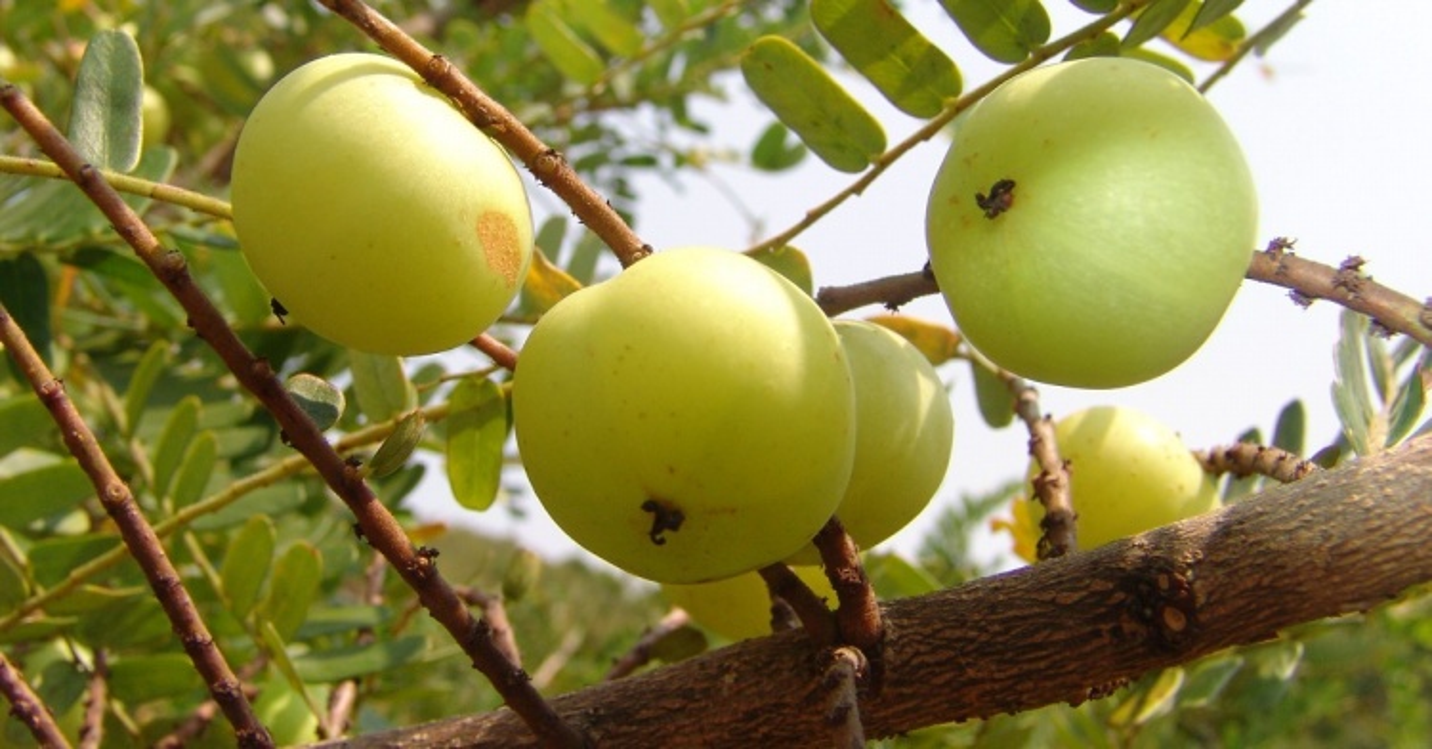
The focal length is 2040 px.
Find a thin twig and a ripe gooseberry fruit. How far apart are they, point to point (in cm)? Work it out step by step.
Thin twig: at (1047, 470), depth ≈ 23.8 cm
Ripe gooseberry fruit: at (688, 417), depth ≈ 17.4 cm
Gap in the image plane ≈ 4.2 cm
Depth gap = 23.8 - 17.4 = 6.4 cm
Straight-line distance = √(gap in the image plane² + depth gap²) = √(4.2² + 6.4²) = 7.7 cm
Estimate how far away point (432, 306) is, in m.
0.185
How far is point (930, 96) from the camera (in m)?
0.225
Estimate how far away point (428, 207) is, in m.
0.181
